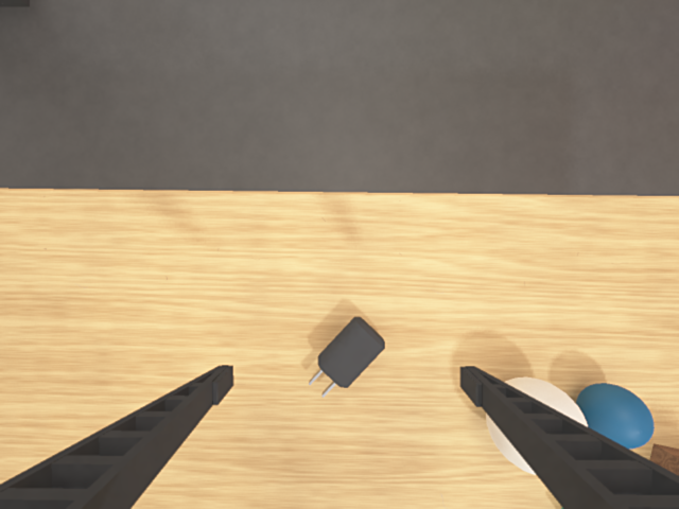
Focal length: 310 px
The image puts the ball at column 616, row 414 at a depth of one hundred ninety-six millimetres.
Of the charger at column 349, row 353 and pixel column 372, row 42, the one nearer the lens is the charger at column 349, row 353.
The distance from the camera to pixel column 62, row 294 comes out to two hundred thirty-four millimetres.
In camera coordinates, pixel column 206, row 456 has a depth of two hundred thirty-four millimetres.
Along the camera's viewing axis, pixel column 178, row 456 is two hundred thirty-four millimetres out.
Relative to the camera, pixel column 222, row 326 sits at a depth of two hundred thirty-three millimetres.
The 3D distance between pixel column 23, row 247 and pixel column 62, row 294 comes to forty-six millimetres.
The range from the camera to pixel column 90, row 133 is nine hundred twenty-seven millimetres.
